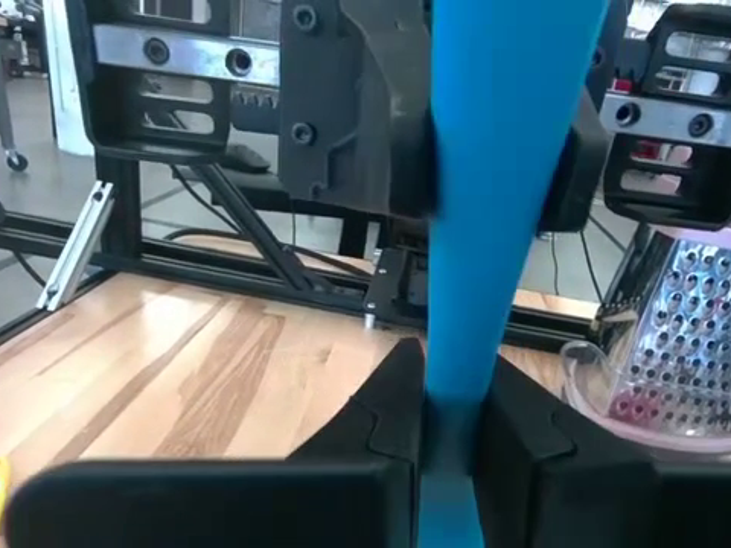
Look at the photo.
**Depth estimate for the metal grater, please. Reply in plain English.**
The metal grater sits 0.402 m from the camera.

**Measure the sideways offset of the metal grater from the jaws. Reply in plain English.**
Measured left/right from the fingertips, the metal grater sits 0.229 m right.

